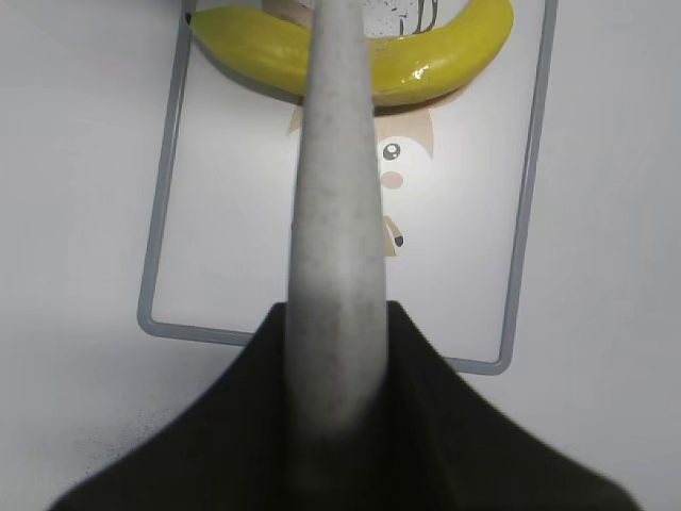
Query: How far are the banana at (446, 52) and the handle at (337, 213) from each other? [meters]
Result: 0.223 m.
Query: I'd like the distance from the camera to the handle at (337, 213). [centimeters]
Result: 9.3 cm.
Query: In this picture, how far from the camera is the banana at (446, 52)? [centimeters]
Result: 28.6 cm.
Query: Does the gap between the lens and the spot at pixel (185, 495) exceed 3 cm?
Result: Yes.
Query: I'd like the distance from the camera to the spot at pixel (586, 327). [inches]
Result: 12.7 in.
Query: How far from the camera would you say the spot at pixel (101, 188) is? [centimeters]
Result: 30.5 cm.
